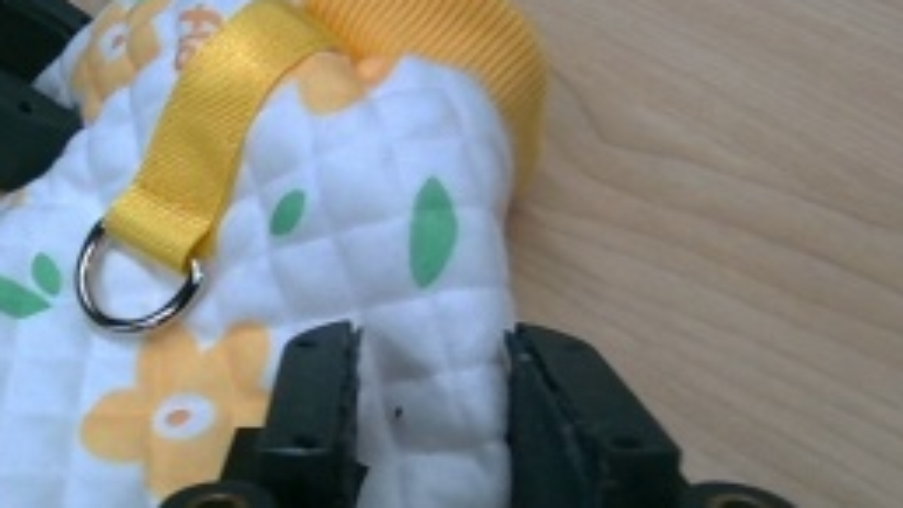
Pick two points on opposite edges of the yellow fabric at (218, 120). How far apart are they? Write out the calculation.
Physical span ≈ 4.6 cm
Endpoints: (140, 247), (290, 5)
Apparent span = √((290 - 140)² + (247 - 5)²) = 285 px
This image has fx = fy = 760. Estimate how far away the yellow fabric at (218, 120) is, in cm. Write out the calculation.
Distance = focal length · physical span / apparent span = 760 · 4.6 / 285 = 12.3 cm
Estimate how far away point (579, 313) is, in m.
0.153
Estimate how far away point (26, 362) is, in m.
0.115
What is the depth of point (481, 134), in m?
0.111
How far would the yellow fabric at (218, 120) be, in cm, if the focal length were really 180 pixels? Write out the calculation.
Distance = focal length · physical span / apparent span = 180 · 4.6 / 285 = 2.9 cm
